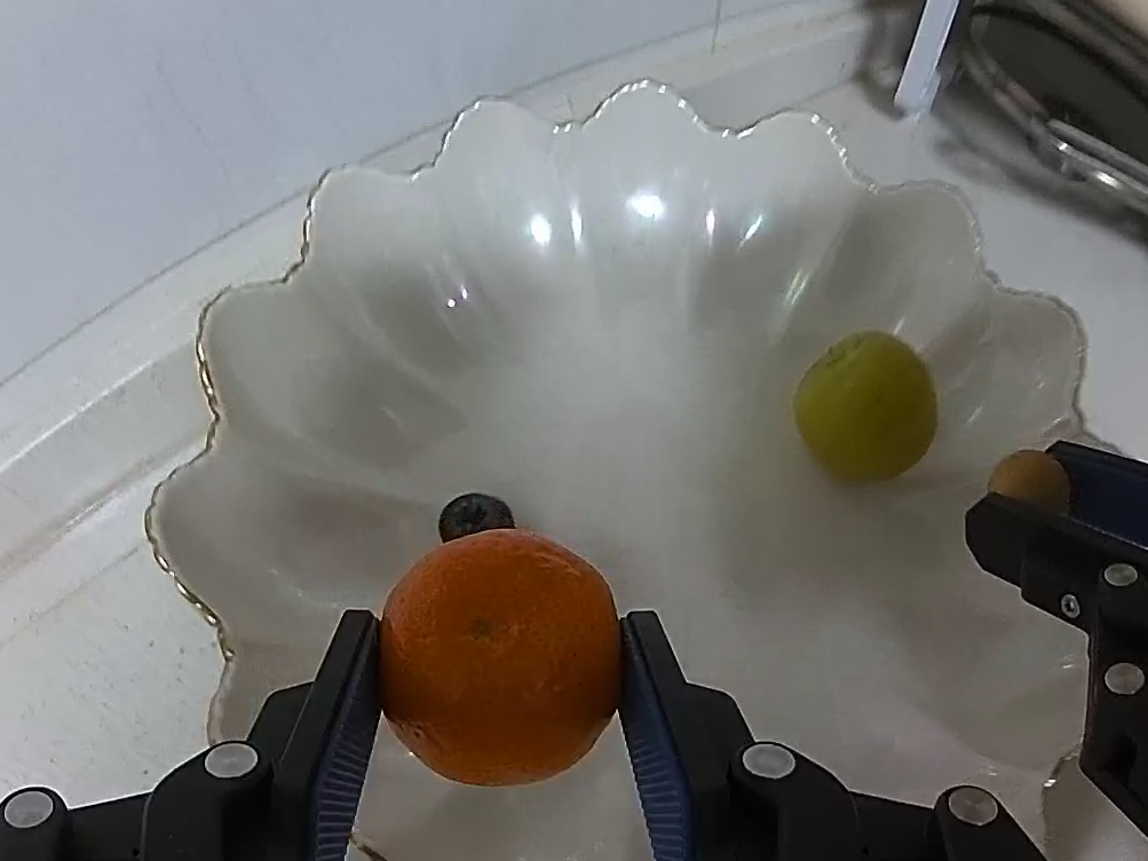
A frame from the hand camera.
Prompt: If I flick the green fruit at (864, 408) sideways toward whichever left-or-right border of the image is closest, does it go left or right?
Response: Right

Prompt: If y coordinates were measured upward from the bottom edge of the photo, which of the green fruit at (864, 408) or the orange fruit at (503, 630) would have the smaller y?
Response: The orange fruit

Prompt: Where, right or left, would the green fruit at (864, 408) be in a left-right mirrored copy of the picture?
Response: Left

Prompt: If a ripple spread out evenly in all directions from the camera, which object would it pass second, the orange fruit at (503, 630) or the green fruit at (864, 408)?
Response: The green fruit

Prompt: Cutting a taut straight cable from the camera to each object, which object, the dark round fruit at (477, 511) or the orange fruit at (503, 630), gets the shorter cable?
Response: The orange fruit

